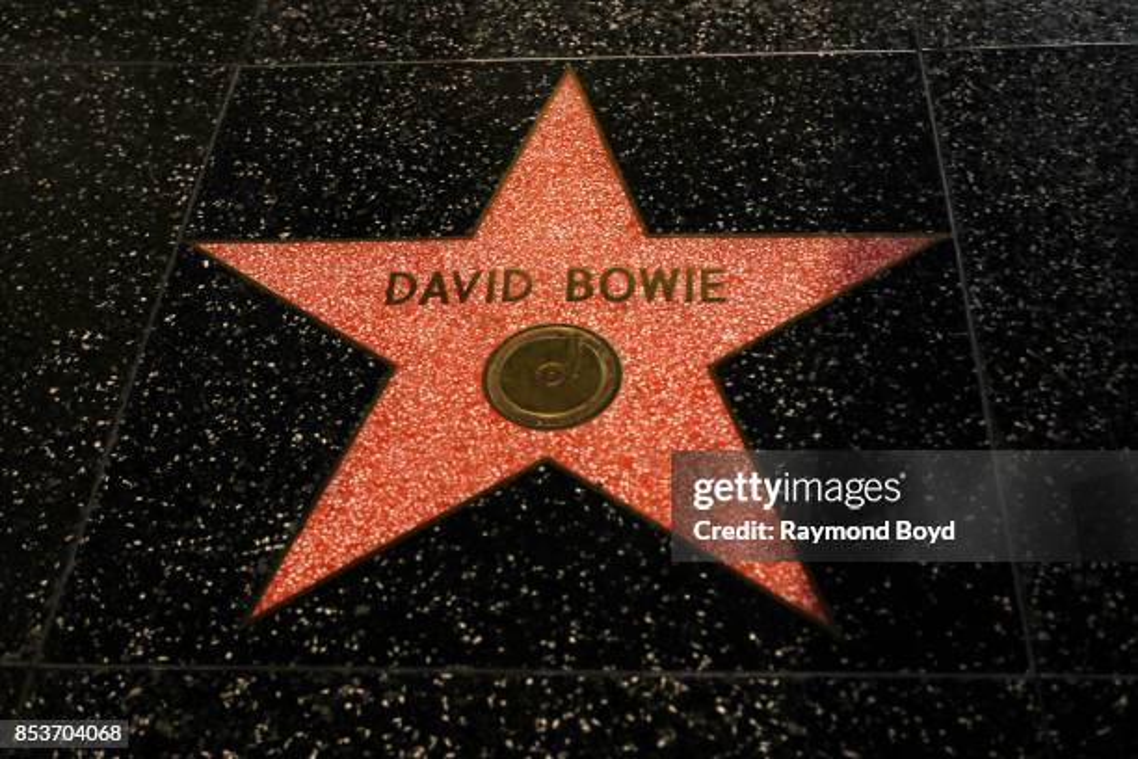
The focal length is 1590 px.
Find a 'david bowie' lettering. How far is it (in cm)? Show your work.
Position in the image: (573, 285)
Edge pixels: (383, 292), (722, 281)
Apparent size = √((722 − 383)² + (292 − 281)²) = 339 px
Physical size ≈ 37.6 cm
Distance from the camera = focal length × physical size / apparent size = 1590 × 37.6 / 339 = 176.4 cm
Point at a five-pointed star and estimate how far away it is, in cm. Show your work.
Position in the image: (458, 341)
Edge pixels: (257, 603), (926, 240)
Apparent size = √((926 − 257)² + (603 − 240)²) = 761 px
Physical size ≈ 82.5 cm
Distance from the camera = focal length × physical size / apparent size = 1590 × 82.5 / 761 = 172.4 cm
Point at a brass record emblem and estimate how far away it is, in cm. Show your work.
Position in the image: (551, 376)
Edge pixels: (482, 382), (620, 369)
Apparent size = √((620 − 482)² + (382 − 369)²) = 139 px
Physical size ≈ 14.7 cm
Distance from the camera = focal length × physical size / apparent size = 1590 × 14.7 / 139 = 168.2 cm
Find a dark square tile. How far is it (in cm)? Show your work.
Position in the image: (532, 532)
Edge pixels: (116, 458), (956, 332)
Apparent size = √((956 − 116)² + (458 − 332)²) = 849 px
Physical size ≈ 89.1 cm
Distance from the camera = focal length × physical size / apparent size = 1590 × 89.1 / 849 = 166.9 cm
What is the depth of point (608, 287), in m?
1.761
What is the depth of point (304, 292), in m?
1.782
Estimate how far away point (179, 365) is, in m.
1.748
